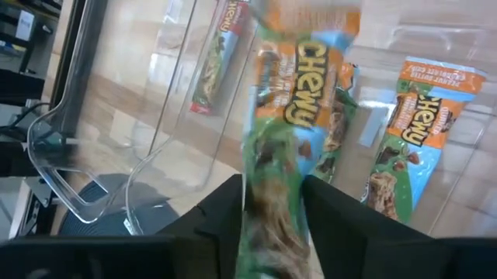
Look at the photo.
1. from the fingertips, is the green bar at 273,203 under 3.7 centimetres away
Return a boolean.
True
